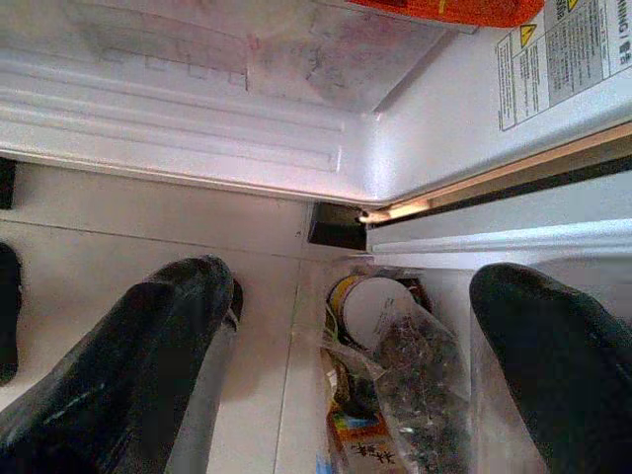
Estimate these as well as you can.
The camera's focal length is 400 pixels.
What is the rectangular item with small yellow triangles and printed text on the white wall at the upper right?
A warning label
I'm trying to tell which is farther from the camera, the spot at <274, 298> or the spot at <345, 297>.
spot at <274, 298>
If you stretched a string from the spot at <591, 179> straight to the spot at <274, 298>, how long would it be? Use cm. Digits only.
49.0
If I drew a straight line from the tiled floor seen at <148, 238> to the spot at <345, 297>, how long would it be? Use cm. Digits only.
33.1
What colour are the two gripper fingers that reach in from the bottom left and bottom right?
Black
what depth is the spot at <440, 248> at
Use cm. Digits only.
37.9
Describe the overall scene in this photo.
A gripper with two fingers is held in front of what looks like an open fridge or freezer, seen from above, with a pale tiled floor below. At the lower right, a clear-sided door bin holds a round-lidded container, a plastic bag of dark contents and some colourful packaging. A label with warning triangles is stuck to the white inner wall at the upper right.
